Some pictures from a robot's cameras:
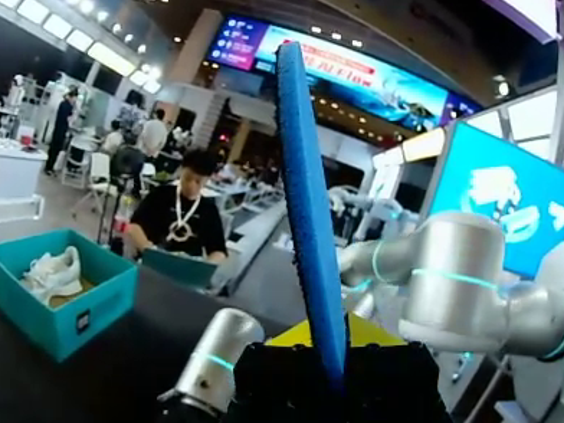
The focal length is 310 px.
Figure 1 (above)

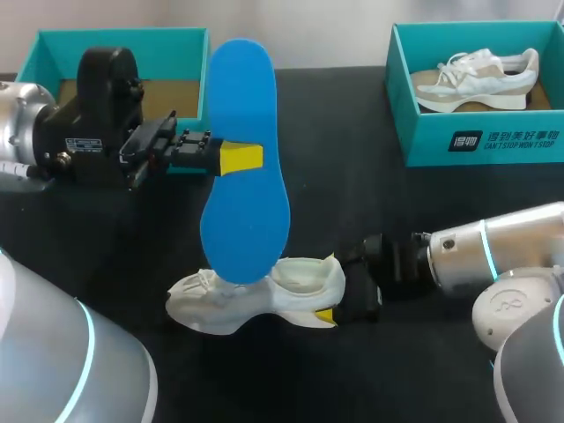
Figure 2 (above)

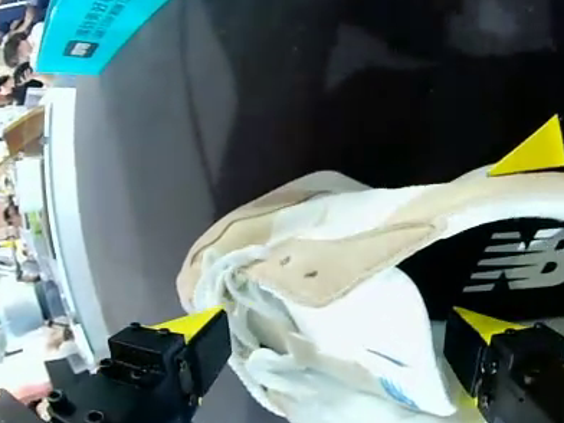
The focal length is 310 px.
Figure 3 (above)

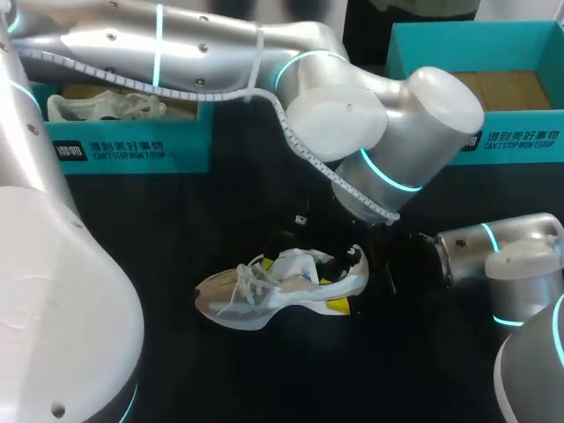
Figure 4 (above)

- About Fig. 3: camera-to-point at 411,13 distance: 0.14m
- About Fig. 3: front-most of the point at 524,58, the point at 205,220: The point at 524,58
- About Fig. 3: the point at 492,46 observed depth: 0.12m
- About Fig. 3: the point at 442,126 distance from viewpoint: 0.14m
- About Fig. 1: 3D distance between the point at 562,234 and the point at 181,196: 2.27m
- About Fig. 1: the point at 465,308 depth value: 0.30m
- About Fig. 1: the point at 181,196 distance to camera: 1.81m
